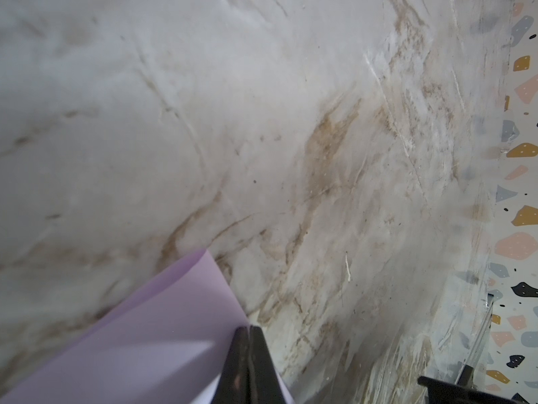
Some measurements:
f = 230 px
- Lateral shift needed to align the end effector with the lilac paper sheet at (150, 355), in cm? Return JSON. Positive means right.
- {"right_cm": -3.3}
